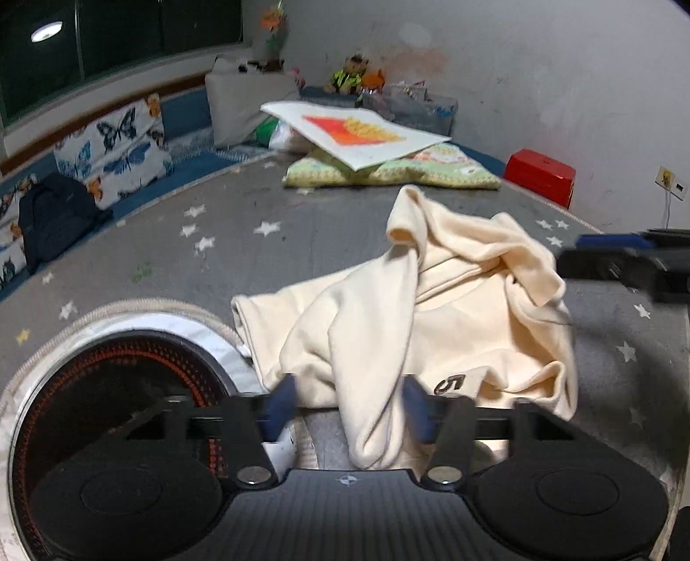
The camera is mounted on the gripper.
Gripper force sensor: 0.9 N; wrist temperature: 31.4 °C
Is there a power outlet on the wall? Yes, on the right.
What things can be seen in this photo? A cream garment, a round black-topped object, cushions, a red item, soft toys, a dark bag or cloth and a robot gripper.
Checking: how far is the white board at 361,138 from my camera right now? 47.9cm
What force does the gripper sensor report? 0.9 N
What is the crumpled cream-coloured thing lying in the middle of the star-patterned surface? It is a piece of clothing that looks like a sweatshirt.
